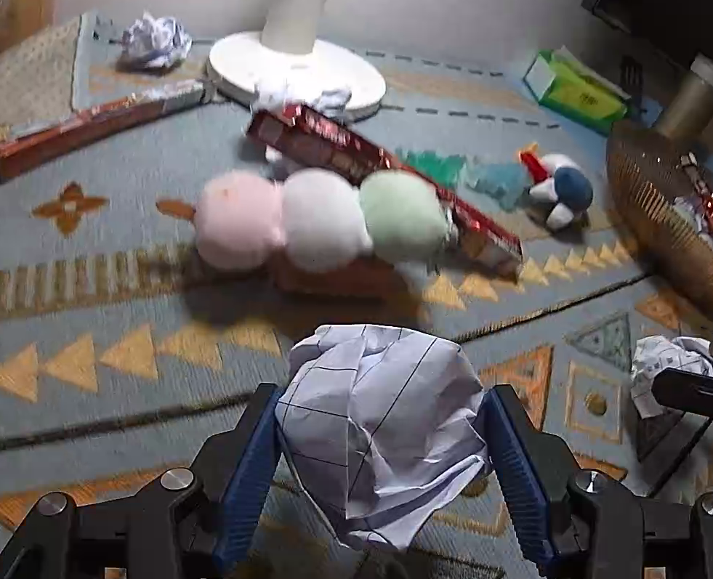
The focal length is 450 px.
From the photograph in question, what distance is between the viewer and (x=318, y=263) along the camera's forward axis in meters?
0.186

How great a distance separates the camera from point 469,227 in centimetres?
23.9

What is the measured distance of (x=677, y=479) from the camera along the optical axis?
0.643 ft

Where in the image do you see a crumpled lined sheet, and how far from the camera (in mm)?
(380, 434), 102 mm

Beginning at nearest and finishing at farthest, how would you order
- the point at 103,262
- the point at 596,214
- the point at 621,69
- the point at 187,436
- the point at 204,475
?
1. the point at 204,475
2. the point at 187,436
3. the point at 103,262
4. the point at 596,214
5. the point at 621,69

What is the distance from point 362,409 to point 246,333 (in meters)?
0.098

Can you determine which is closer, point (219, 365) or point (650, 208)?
point (219, 365)

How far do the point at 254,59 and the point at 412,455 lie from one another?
1.099 ft

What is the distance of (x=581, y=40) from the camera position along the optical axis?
0.546 m

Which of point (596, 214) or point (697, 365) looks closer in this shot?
point (697, 365)

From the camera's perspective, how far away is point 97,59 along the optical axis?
296mm

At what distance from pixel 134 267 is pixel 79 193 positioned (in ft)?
0.216

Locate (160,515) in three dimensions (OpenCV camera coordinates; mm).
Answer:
(-34, 39, 66)

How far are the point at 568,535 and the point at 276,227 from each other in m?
0.153

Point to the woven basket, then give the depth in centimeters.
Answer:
[663,201], 27.8 centimeters

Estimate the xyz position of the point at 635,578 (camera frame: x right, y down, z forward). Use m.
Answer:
(0.041, 0.044, 0.047)

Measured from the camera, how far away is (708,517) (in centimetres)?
5.5

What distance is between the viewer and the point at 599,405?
0.218m

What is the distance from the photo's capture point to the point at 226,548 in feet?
0.217
